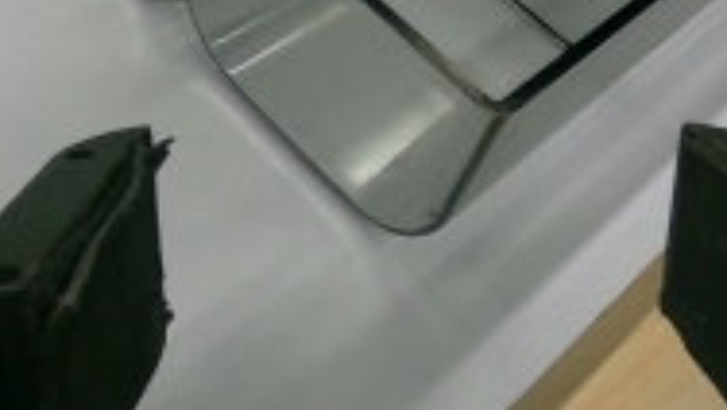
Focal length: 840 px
Work out how far the spot at x=1, y=179 is from the camera's viewpoint.
13.2 centimeters

Work out how far the spot at x=442, y=59 is from the camera's viewpoint.
10.2 centimeters

Estimate depth: the spot at x=83, y=168.
7.9 centimeters

